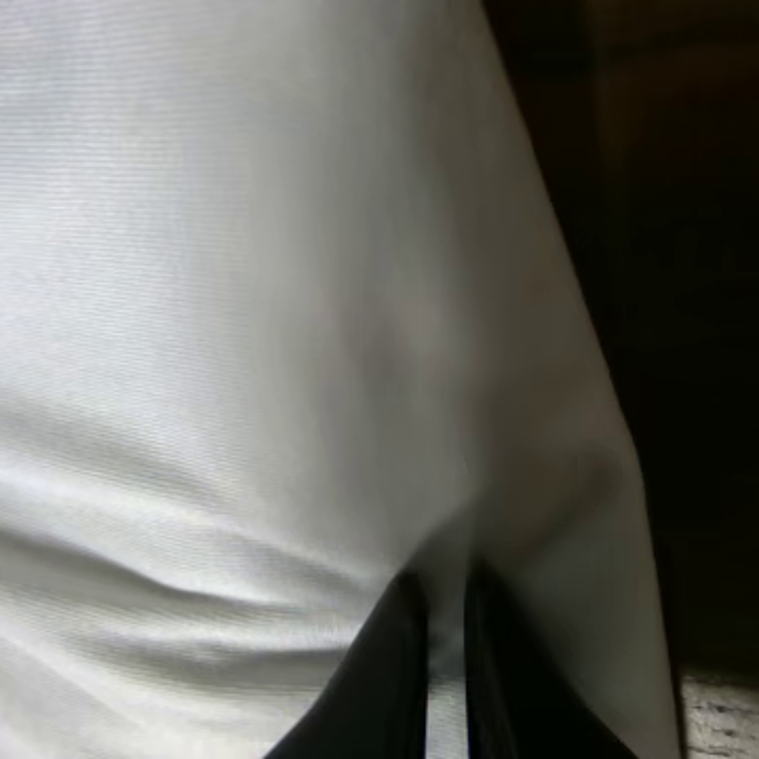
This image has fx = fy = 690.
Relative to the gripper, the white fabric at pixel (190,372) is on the left.
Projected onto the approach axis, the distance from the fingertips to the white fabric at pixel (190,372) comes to 20 mm.
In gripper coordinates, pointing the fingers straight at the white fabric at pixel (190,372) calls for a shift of 37 mm left and 30 mm up.
